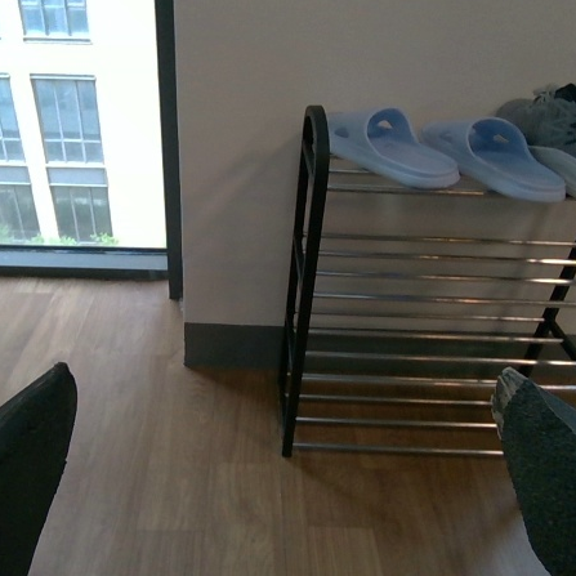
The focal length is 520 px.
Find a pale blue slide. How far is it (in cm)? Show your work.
Location: (376, 138)
Endpoints: (327, 115), (458, 171)
Span in pixels = sqrt((458 - 327)^2 + (171 - 115)^2) = 142 px
True span: about 17.5 cm
Depth = focal length * true span / span in pixels = 520 * 17.5 / 142 = 64.1 cm
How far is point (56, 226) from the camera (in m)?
1.47
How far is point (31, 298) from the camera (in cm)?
123.6
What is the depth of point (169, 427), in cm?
89.2
